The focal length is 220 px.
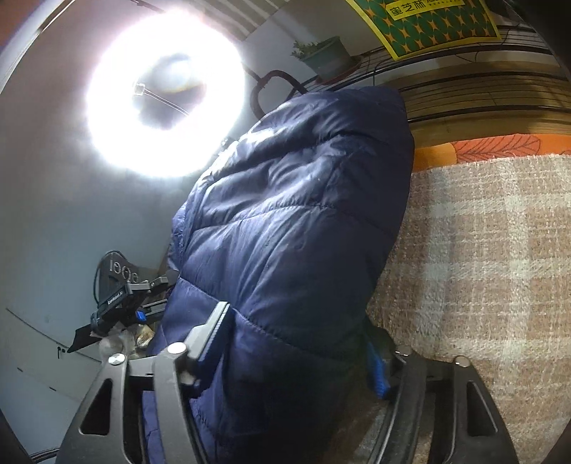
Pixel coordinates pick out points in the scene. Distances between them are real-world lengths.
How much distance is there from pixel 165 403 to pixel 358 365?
7.3 cm

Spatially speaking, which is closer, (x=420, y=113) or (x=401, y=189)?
(x=401, y=189)

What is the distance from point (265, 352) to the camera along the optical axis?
0.075 metres

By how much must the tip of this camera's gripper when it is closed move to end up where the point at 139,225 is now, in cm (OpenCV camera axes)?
(-149.4, -24.8, 174.5)

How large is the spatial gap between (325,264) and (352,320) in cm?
2.5

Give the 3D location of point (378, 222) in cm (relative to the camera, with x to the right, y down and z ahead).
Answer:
(4.1, -1.0, 8.8)

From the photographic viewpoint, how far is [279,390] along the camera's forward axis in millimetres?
72

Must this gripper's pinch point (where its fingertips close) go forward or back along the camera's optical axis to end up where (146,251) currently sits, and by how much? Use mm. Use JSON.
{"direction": "forward", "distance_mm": 1894}

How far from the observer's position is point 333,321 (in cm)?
7.6

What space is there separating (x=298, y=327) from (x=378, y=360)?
33 mm

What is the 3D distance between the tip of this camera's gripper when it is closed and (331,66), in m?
0.697

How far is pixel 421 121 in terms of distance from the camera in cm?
49.8

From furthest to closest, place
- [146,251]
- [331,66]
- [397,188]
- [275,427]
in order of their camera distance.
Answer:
[146,251] → [331,66] → [397,188] → [275,427]

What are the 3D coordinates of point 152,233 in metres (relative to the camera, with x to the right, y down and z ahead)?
(-1.417, -0.129, 2.037)

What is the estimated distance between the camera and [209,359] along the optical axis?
2.73 inches

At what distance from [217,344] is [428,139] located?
2.195ft

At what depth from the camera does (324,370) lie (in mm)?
73

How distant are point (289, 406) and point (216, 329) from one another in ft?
0.145

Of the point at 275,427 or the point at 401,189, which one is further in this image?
the point at 401,189

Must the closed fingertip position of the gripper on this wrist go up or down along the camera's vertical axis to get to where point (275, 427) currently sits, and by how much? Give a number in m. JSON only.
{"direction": "down", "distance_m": 0.041}

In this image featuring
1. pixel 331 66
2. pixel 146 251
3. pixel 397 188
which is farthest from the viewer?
pixel 146 251

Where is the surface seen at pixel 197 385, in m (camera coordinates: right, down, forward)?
(-0.028, 0.046, 0.056)

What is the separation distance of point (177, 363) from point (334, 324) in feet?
0.193

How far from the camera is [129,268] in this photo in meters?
0.190

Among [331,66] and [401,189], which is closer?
[401,189]

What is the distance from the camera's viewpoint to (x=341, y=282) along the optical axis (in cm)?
8.0

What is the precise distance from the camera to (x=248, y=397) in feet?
0.244
